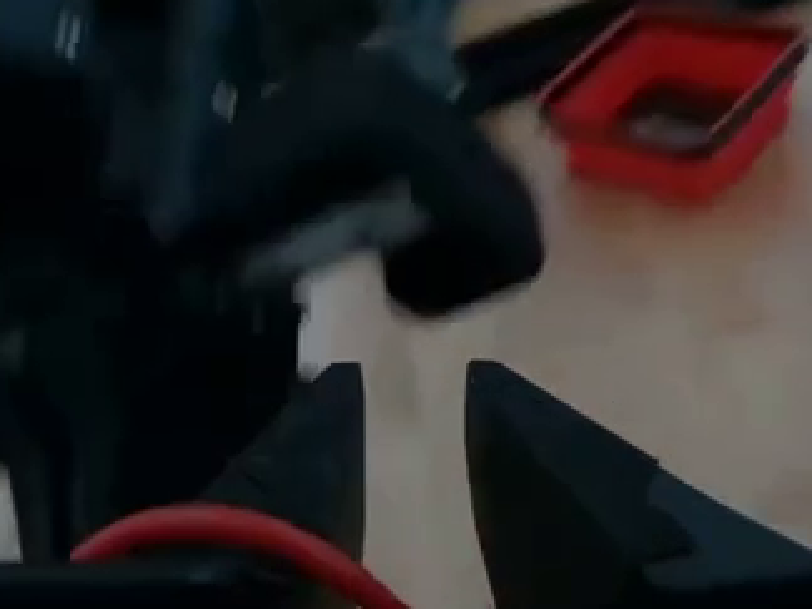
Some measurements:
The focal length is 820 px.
How wide should I open the fingers to get around the red square collapsible box? Reply in plain English.
The estimated width of the red square collapsible box is 12.4cm.
What's the distance to the red square collapsible box from the camera position? Reply in plain English.
In this image, the depth of the red square collapsible box is roughly 50.2cm.
